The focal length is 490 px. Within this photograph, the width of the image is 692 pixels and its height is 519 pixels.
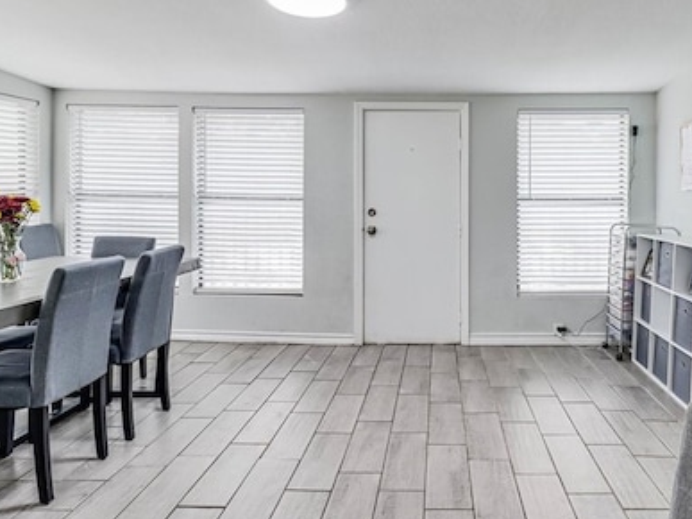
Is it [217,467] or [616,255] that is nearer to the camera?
[217,467]

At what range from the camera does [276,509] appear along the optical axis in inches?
85.2

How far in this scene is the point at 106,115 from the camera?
4.63 metres

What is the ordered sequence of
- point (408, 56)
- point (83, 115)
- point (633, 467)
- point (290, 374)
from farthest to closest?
point (83, 115) > point (290, 374) > point (408, 56) > point (633, 467)

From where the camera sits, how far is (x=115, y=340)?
2.90m

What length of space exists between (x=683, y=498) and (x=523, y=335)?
298 cm

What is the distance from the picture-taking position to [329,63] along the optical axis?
3.32 meters

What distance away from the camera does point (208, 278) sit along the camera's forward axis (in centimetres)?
467

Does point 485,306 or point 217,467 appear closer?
point 217,467

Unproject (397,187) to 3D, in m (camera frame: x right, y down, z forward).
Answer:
(0.47, -0.63, 4.19)

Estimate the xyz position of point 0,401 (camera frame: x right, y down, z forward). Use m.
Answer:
(-1.33, 0.54, 2.29)

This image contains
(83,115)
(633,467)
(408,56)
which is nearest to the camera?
(633,467)

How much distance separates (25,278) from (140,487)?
4.34 ft

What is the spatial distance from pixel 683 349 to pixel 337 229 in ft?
9.11

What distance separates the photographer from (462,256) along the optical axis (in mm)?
4145

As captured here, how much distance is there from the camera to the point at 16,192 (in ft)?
14.6

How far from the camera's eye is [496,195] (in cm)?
404

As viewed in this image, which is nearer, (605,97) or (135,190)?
(605,97)

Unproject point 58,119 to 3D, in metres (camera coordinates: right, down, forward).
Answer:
(-2.43, -1.25, 4.67)

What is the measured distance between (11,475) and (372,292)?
2.53 m

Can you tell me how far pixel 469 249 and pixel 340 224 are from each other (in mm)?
1139

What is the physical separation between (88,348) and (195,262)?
3.93ft

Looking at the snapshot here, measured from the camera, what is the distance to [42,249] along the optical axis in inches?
174
